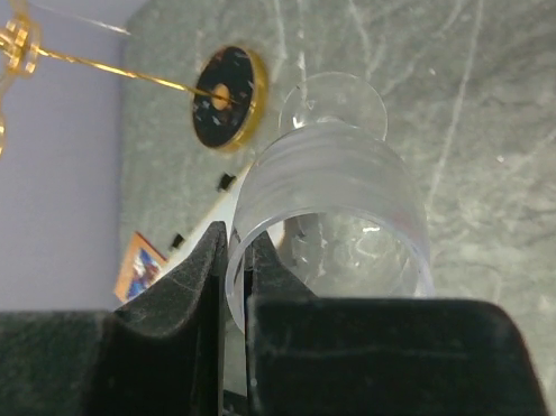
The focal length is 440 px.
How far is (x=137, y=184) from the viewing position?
831 mm

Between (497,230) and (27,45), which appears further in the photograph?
(27,45)

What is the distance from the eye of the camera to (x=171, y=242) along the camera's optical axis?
730 mm

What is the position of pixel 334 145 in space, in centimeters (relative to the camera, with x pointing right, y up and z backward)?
(1.9, 2.1, -14.8)

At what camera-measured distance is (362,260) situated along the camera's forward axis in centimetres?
15.1

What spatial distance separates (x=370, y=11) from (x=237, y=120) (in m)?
0.22

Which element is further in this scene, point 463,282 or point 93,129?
point 93,129

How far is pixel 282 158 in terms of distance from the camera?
5.85 inches

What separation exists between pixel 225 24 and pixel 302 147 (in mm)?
584

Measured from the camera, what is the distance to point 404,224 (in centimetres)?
13.1

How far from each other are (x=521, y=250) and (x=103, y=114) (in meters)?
0.82

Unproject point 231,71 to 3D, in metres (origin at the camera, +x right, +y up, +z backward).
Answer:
(-0.065, 0.193, -0.611)

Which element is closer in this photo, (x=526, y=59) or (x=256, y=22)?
(x=526, y=59)

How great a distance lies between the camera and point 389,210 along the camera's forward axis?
13.0 cm

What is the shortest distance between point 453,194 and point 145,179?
0.57m

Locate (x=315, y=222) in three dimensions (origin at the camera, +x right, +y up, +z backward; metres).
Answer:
(0.012, -0.005, -0.151)

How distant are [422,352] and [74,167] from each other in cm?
92.6

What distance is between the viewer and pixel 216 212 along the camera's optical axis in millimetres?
582

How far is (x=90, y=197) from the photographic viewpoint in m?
0.87

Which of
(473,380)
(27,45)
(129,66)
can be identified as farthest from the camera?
(129,66)

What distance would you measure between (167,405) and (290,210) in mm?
90

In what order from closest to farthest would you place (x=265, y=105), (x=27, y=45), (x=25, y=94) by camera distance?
(x=27, y=45), (x=265, y=105), (x=25, y=94)

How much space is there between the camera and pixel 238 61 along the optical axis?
60.1 centimetres
